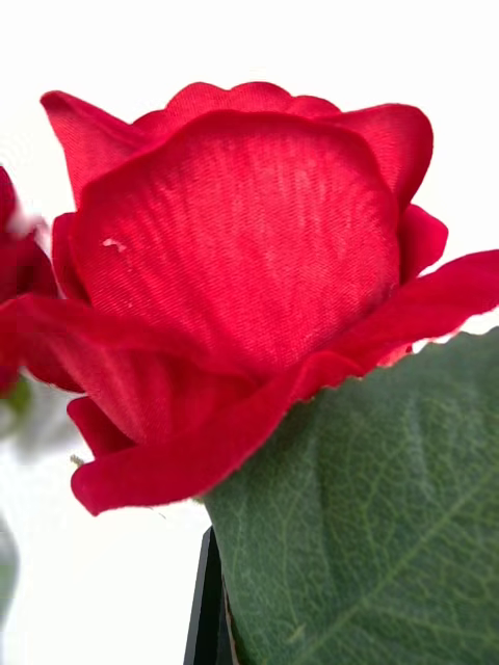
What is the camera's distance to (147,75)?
14.1cm

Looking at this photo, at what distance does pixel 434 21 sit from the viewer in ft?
0.461

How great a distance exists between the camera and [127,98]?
14.0cm

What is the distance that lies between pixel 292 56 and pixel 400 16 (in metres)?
0.041

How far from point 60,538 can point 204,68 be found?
16.2 cm

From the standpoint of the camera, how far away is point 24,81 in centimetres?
14.2

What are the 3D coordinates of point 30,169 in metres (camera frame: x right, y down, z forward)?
(-0.072, -0.056, 0.137)

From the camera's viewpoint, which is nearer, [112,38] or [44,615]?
[44,615]

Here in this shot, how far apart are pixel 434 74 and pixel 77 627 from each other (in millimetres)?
212

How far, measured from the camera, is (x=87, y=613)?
0.401 ft

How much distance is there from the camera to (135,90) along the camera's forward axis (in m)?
0.140

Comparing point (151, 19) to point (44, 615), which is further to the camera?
point (151, 19)

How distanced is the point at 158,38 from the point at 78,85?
3.3cm

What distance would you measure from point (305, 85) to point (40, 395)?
13.6 centimetres

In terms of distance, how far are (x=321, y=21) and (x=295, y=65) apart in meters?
0.020

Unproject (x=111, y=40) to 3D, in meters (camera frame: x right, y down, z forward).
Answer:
(-0.047, -0.104, 0.143)

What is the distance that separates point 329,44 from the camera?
0.140 metres

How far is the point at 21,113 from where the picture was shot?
0.140m

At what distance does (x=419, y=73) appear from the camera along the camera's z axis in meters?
0.138

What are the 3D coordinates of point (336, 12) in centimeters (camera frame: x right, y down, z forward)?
(3.2, -11.3, 14.2)
